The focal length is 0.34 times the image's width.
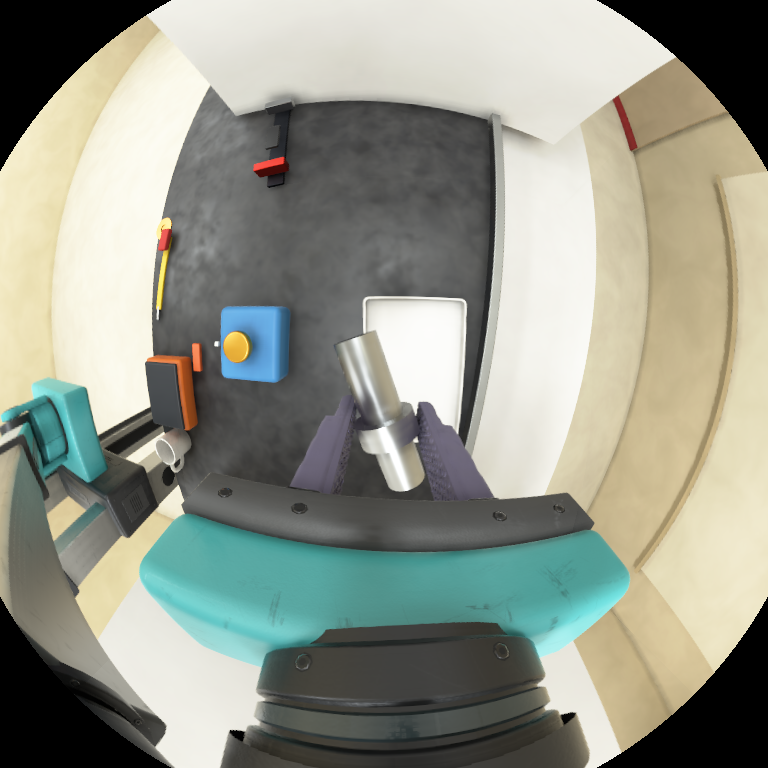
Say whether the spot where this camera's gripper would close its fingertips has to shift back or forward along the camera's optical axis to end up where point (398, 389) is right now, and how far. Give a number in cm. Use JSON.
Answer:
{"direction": "forward", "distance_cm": 28.3}

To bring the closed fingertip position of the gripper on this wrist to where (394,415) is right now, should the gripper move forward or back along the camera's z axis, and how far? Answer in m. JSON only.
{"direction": "back", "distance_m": 0.034}

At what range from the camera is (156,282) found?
0.418 meters

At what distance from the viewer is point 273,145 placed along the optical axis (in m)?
0.320

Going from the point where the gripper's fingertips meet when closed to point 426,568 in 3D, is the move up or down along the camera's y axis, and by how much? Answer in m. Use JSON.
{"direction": "down", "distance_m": 0.019}

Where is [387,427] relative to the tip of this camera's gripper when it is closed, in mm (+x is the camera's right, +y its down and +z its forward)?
(0, 5, -43)

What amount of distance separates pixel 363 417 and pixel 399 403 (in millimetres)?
26

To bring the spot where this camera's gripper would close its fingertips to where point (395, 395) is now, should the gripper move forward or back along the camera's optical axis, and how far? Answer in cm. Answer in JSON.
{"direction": "back", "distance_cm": 3.2}

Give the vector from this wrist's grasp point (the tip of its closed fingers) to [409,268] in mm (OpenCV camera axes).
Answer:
(43, -227, 229)

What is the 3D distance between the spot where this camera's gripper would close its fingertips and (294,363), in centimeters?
32.5

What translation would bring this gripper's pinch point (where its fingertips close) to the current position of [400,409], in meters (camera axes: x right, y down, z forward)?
(0.009, -0.005, -0.030)

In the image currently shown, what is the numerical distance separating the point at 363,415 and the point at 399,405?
0.025 metres

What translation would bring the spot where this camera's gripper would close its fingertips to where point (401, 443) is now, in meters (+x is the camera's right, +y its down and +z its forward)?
(0.009, 0.016, -0.039)

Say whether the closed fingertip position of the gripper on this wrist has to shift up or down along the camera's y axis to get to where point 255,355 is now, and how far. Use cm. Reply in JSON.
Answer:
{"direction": "up", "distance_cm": 7.0}

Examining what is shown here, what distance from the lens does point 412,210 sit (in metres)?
0.407

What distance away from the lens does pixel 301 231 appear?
41.3 centimetres

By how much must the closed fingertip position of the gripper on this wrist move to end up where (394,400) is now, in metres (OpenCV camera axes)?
(0.005, -0.012, -0.034)

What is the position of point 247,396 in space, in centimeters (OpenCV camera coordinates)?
(-28.0, 2.6, 49.3)

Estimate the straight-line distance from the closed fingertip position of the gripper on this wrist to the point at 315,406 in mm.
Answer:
323

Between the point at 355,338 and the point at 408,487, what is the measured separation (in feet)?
0.369
